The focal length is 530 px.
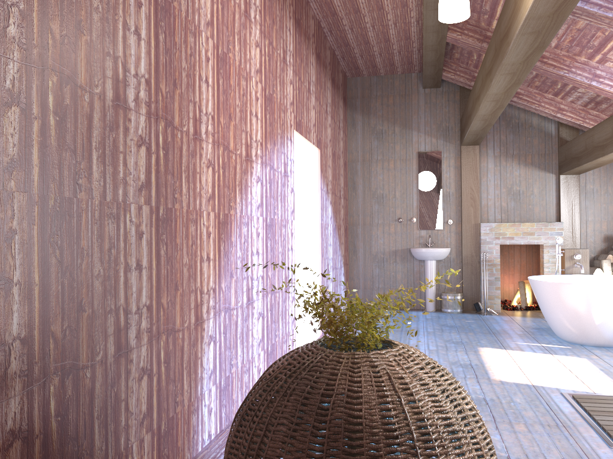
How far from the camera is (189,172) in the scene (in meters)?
2.76

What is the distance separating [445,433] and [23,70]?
1.68 m

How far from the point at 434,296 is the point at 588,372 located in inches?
139

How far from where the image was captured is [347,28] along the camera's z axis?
20.9 ft

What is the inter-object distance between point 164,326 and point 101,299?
0.53 m

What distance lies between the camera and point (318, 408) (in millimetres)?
1609

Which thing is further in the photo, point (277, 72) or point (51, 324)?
point (277, 72)

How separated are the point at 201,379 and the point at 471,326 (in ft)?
15.0

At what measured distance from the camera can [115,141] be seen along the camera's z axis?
2097mm

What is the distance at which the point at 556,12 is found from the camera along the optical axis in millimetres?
3146

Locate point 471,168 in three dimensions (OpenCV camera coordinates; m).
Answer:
(2.45, -0.90, 7.89)

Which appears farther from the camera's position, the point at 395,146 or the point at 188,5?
the point at 395,146

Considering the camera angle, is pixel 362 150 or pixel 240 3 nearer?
pixel 240 3

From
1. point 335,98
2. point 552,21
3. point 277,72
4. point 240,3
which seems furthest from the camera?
point 335,98

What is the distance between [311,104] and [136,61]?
364 centimetres

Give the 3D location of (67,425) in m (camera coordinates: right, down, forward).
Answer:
(-0.81, 0.66, 1.80)

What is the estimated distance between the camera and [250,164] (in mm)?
3731

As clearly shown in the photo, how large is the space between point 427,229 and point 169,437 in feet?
20.2

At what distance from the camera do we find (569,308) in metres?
5.30

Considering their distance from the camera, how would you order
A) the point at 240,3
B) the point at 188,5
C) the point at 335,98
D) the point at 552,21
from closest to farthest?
the point at 188,5, the point at 552,21, the point at 240,3, the point at 335,98

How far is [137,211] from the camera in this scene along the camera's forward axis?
7.40 ft

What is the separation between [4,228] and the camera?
1.54m

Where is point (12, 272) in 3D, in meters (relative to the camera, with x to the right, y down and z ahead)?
(-0.87, 0.13, 1.56)
